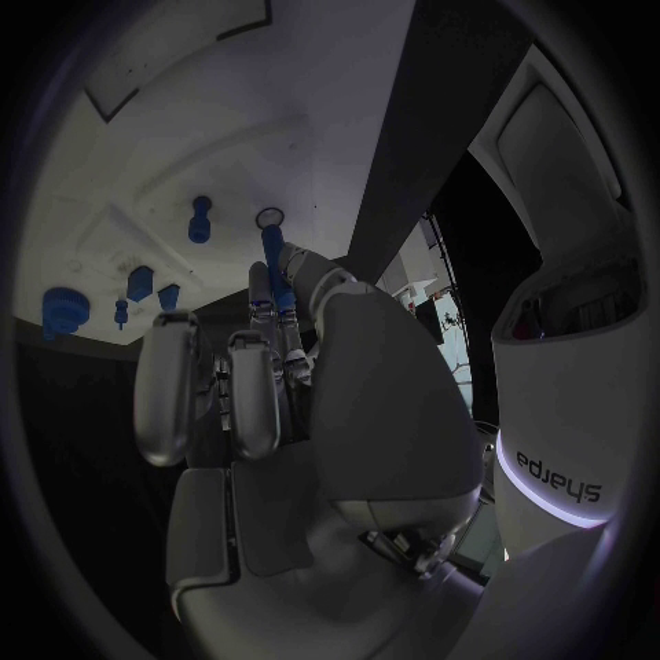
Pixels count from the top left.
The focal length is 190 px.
Question: Depth to point <187, 175>, please.
A. 0.019 m
B. 0.072 m
C. 0.037 m
D. 0.138 m
Answer: B

Question: is point <345, 176> more distant from the lens than point <352, 250>
A. No
B. Yes
Answer: A

Question: distance from camera to point <323, 176>?
A. 0.118 m
B. 0.202 m
Answer: A

Question: What's the distance to point <351, 226> from the camera position?
A. 0.189 m
B. 0.041 m
C. 0.088 m
Answer: A

Question: What's the depth to point <381, 242>?
A. 0.131 m
B. 0.247 m
Answer: B

